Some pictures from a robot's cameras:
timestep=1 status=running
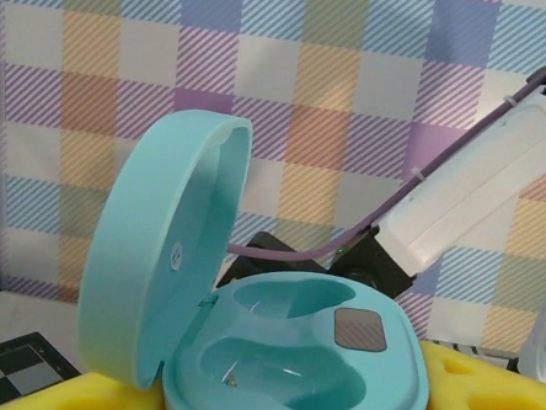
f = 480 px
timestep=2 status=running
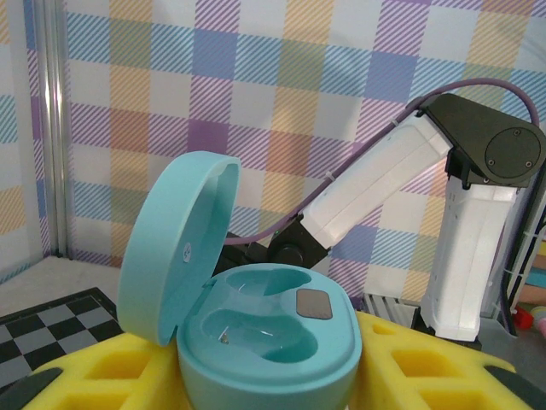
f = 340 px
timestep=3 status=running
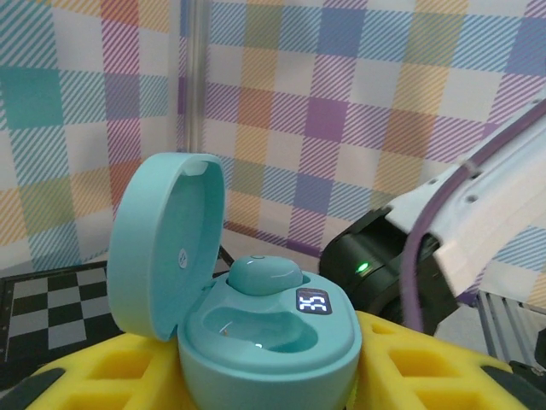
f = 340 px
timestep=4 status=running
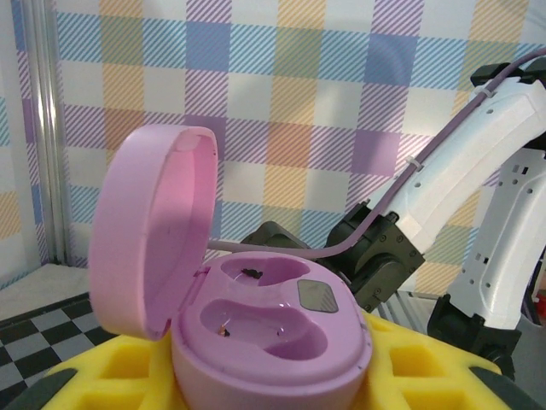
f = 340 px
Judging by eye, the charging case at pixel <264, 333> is 6.9 cm from the camera.
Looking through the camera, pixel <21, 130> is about 66.5 cm away.
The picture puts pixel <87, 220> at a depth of 77.5 cm.
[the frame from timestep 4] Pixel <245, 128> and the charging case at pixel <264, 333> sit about 64.9 cm from each other.
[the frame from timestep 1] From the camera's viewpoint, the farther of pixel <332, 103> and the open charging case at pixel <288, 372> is pixel <332, 103>.
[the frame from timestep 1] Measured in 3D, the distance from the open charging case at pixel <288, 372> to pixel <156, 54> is 70.3 cm.
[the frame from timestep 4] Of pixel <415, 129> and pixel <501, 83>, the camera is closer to pixel <501, 83>.
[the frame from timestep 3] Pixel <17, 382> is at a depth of 38.2 cm.
